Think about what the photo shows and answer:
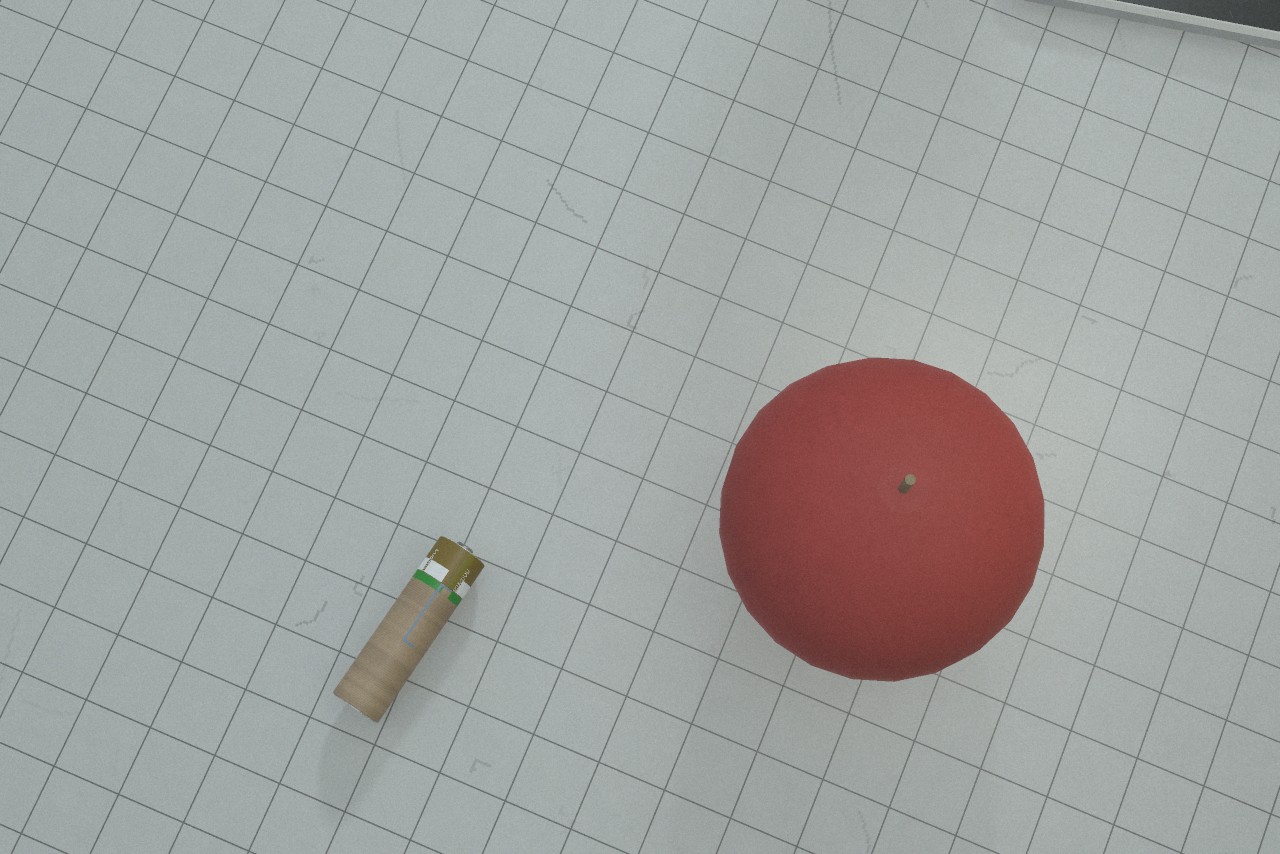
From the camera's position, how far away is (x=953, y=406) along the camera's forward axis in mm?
456

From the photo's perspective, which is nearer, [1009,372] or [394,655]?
[394,655]

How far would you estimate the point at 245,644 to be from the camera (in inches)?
19.99

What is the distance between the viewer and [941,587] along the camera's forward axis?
44.5cm

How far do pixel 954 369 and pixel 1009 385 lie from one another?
0.052 ft

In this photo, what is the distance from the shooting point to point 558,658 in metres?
0.51

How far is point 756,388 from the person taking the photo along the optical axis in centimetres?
52.7

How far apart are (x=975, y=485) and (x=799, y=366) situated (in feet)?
0.31

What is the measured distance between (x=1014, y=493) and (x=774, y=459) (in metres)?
0.06

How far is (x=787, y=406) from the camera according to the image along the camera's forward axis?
46.6cm

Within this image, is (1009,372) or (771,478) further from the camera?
(1009,372)

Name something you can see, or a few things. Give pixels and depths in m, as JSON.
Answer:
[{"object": "battery", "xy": [409, 628], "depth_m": 0.495}]

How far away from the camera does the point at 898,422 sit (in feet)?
1.48

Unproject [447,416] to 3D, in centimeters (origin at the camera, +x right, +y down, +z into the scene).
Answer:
(-5.3, -0.3, 52.3)

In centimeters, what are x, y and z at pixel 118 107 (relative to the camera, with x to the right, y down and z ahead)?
(-14.8, -9.1, 54.2)

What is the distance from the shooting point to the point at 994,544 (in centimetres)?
44.9

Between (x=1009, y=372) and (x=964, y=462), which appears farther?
(x=1009, y=372)

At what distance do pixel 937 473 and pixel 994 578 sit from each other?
2.9 cm
